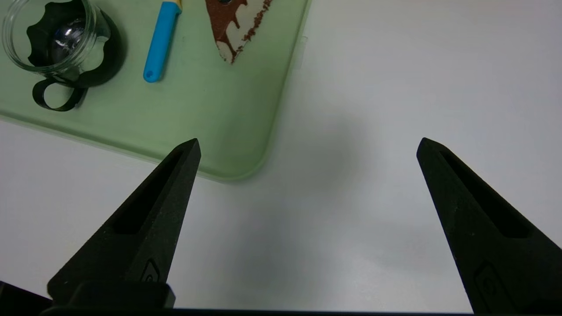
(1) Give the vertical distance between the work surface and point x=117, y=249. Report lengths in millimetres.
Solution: 174 mm.
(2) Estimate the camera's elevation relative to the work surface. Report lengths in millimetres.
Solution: 239 mm.
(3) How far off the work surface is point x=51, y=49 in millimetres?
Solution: 25 mm.
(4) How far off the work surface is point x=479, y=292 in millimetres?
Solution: 152 mm.
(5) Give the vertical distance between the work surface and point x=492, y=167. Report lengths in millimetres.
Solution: 0 mm.
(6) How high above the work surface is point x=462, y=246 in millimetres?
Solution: 144 mm.
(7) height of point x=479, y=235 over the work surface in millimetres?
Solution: 153 mm.
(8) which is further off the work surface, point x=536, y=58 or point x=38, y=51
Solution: Point x=38, y=51.
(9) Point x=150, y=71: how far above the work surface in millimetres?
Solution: 21 mm.
